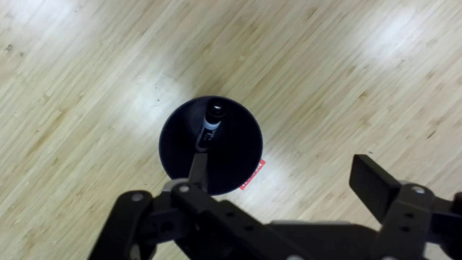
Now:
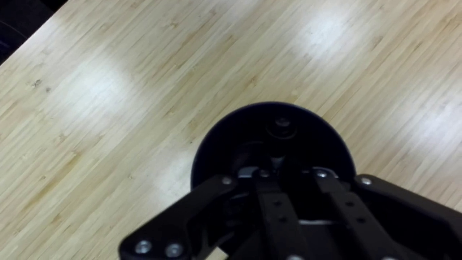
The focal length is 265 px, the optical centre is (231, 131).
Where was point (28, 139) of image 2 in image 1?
[15, 100]
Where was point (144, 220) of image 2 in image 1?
[127, 159]
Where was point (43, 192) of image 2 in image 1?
[40, 142]
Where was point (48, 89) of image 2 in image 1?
[22, 53]
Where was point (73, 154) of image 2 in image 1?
[59, 111]
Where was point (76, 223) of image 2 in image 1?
[73, 164]
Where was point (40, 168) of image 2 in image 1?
[32, 123]
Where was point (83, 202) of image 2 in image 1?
[75, 148]
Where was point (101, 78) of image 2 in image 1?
[71, 43]
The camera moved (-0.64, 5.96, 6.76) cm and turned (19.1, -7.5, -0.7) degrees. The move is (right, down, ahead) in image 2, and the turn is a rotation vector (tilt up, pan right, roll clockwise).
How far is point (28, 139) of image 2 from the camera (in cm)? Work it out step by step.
In image 1: (15, 100)
Lens distortion: small
Corrected for the turn = (15, 100) rotated by (-19.1, 7.5, 0.7) degrees = (65, 186)
Shift in y = 186 − 139 = 47 px
Pixels from centre = 186 − 131 = 55 px
Depth = (focal length × move down − pixels from centre × move ahead) / shift = (265 × 5.96 − 55 × 6.76) / 47 = (1579.4 − 371.8) / 47 = 1207.6 / 47 = 25.7 cm
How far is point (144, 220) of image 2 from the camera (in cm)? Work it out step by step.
In image 1: (127, 159)
Lens distortion: small
Corrected for the turn = (127, 159) rotated by (-19.1, 7.5, 0.7) degrees = (157, 251)
Shift in y = 251 − 220 = 31 px
Pixels from centre = 251 − 131 = 120 px
Depth = (focal length × move down − pixels from centre × move ahead) / shift = (265 × 5.96 − 120 × 6.76) / 31 = (1579.4 − 811.2) / 31 = 768.2 / 31 = 24.8 cm
